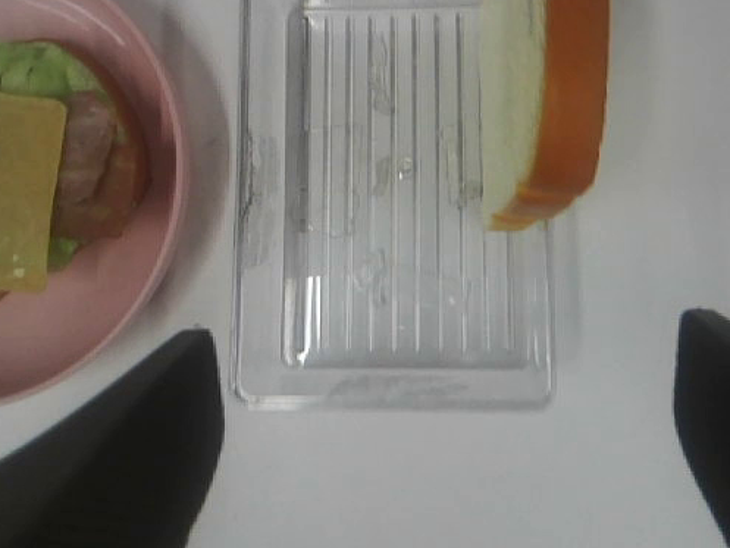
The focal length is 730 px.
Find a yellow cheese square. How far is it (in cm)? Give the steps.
Location: (13, 132)
Endpoints: (16, 96), (16, 290)
Apparent size = 290 - 96 = 194 px
Physical size ~ 8.5 cm
Distance = focal length * physical size / apparent size = 730 * 8.5 / 194 = 32.0 cm
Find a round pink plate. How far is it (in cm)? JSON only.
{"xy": [33, 338], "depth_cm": 34.6}
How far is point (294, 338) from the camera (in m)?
0.344
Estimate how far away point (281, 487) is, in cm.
33.8
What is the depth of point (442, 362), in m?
0.339
